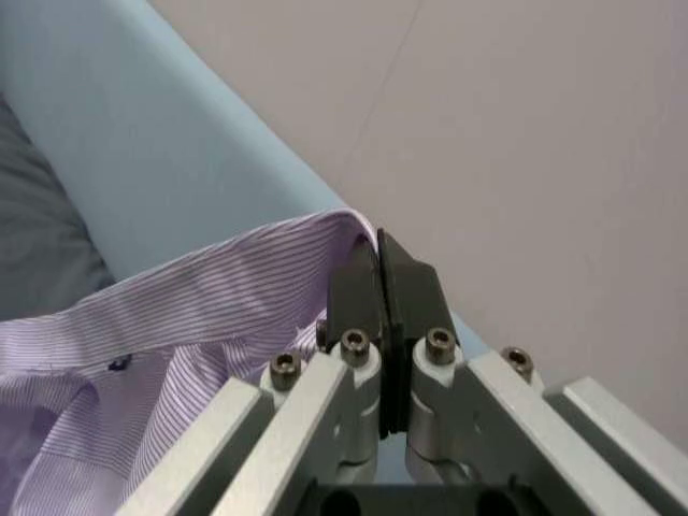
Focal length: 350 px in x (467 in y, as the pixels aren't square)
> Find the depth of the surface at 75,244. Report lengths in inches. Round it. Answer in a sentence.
Its depth is about 29 inches.
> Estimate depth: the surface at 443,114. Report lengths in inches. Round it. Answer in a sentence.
It's roughly 24 inches from the lens.
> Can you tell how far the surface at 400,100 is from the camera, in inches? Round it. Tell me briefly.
26 inches, roughly.
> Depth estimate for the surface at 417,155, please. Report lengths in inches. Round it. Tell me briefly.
Somewhere near 25 inches.
